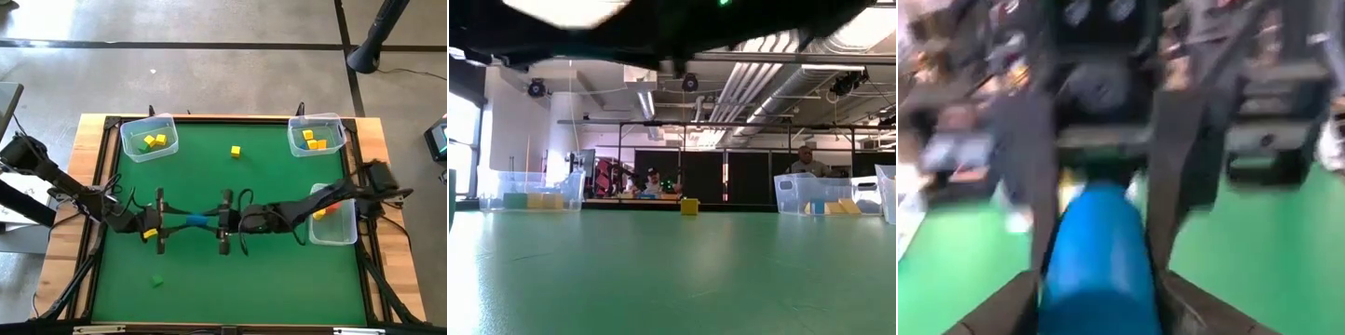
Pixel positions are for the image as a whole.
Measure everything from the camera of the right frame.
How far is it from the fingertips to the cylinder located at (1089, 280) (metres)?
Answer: 0.022 m, roughly.
